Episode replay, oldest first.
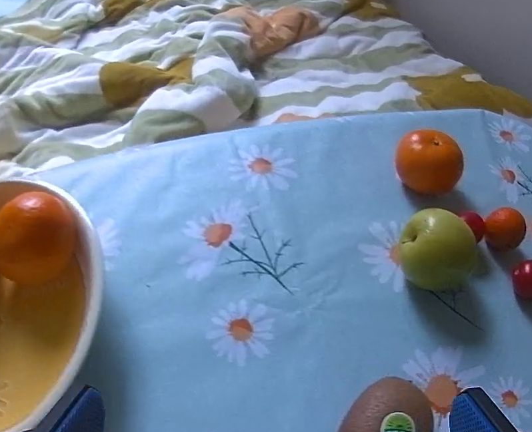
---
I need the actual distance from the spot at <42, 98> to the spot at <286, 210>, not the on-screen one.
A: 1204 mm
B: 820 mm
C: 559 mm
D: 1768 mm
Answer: C: 559 mm
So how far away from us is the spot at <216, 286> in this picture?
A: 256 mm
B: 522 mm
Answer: A: 256 mm
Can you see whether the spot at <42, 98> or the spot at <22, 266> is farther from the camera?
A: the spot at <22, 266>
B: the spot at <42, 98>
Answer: B: the spot at <42, 98>
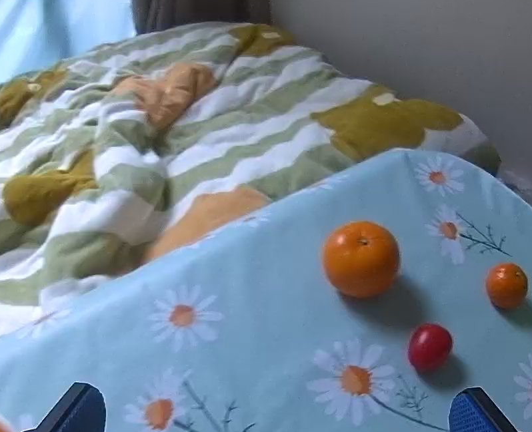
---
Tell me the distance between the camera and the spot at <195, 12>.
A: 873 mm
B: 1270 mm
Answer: B: 1270 mm
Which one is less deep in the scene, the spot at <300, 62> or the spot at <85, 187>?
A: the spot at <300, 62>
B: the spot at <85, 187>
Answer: B: the spot at <85, 187>
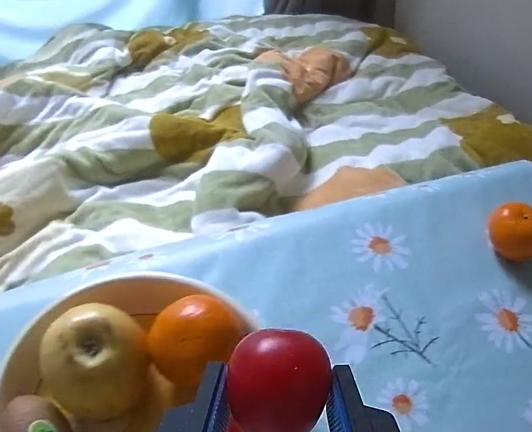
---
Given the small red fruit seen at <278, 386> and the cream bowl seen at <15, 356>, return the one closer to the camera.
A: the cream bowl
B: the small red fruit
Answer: B: the small red fruit
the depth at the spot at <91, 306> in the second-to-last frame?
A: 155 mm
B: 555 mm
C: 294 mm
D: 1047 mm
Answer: C: 294 mm
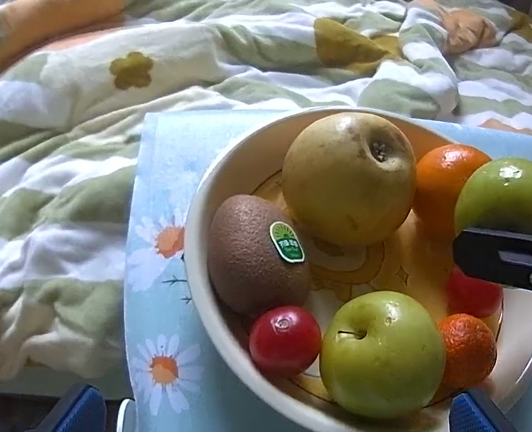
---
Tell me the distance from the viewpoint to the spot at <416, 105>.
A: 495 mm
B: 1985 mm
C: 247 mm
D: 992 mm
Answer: A: 495 mm
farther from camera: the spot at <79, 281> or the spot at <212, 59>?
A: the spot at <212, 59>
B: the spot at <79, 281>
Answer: A: the spot at <212, 59>
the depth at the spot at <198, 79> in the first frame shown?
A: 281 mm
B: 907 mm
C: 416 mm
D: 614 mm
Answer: D: 614 mm
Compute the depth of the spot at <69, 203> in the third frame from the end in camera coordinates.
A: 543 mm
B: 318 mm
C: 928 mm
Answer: A: 543 mm
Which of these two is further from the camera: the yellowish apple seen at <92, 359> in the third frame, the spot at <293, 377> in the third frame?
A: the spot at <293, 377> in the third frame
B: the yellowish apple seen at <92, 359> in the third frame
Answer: B: the yellowish apple seen at <92, 359> in the third frame
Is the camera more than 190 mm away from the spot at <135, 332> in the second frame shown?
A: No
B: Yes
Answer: B: Yes
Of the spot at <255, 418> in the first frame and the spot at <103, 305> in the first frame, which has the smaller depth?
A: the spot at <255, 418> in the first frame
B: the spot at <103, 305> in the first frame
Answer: A: the spot at <255, 418> in the first frame
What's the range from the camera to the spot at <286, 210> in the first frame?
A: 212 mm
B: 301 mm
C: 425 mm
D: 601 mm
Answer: B: 301 mm
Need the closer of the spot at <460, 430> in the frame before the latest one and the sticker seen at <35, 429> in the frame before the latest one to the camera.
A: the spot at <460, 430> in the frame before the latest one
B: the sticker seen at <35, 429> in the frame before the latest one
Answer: B: the sticker seen at <35, 429> in the frame before the latest one
